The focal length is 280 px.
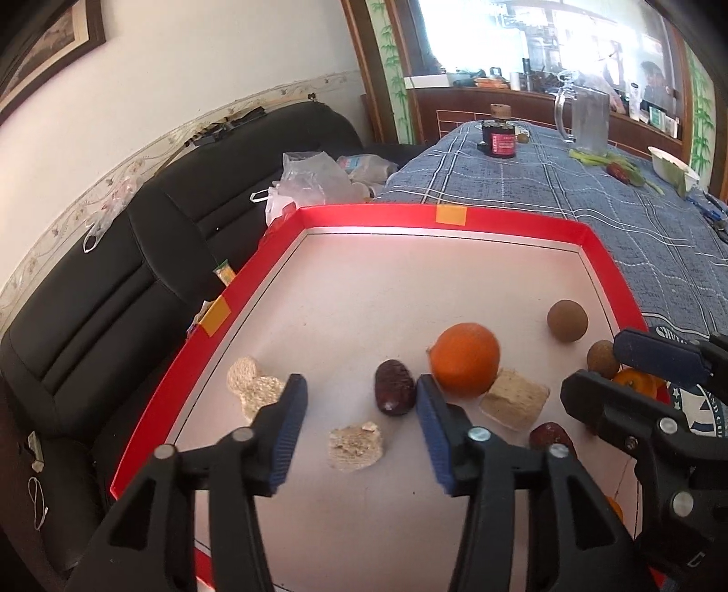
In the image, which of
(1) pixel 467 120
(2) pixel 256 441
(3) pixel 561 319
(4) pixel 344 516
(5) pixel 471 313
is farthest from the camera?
(1) pixel 467 120

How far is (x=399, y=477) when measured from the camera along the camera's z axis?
103 mm

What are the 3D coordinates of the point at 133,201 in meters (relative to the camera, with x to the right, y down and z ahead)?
(-0.709, -0.330, 0.610)

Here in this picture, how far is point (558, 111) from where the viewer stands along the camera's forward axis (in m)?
0.305

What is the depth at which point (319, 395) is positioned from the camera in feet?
0.448

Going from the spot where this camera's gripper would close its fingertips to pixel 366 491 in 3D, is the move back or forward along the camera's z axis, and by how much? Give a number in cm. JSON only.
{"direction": "back", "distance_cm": 3.0}

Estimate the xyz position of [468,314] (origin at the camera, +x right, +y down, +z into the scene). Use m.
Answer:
(0.064, 0.004, 0.161)

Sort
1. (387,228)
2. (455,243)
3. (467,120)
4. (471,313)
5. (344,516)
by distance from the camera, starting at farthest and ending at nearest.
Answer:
(467,120)
(387,228)
(455,243)
(471,313)
(344,516)

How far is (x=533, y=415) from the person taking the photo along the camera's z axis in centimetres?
9.5

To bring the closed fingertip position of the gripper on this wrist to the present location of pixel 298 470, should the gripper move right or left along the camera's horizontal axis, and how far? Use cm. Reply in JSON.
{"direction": "left", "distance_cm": 2.8}

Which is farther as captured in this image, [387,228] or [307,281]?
[387,228]

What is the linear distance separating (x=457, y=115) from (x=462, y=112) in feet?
0.108

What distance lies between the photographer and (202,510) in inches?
3.73

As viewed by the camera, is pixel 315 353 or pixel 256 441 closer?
pixel 256 441

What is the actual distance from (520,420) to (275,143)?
1.128 meters

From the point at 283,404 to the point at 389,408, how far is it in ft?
0.150

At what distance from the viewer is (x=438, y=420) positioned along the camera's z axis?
8.3 centimetres

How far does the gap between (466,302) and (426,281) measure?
0.032 metres

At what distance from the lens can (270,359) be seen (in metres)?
0.156

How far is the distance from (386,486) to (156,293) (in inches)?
34.58

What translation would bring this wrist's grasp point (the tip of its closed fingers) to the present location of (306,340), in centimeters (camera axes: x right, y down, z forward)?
(-3.2, -1.6, 3.3)

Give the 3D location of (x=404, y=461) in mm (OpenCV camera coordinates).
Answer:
(19, 66, 107)

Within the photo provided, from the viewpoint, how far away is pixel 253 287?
0.191 metres

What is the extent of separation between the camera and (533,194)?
0.265 m

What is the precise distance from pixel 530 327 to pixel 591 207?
0.224m

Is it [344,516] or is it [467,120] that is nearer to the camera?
[344,516]

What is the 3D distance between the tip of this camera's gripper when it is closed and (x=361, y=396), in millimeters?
9
